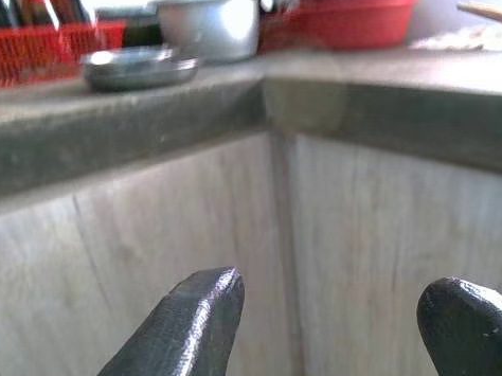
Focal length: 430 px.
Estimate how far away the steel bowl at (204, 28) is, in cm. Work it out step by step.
Real size ≈ 20.1 cm
Opposite edges: (161, 28), (258, 28)
Size in pixels = 258 - 161 = 97 px
Distance = focal length × real size / size in pixels = 430 × 20.1 / 97 = 89.1 cm
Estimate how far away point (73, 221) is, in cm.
56.9
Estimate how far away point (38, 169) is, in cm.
52.3
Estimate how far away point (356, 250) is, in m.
0.754
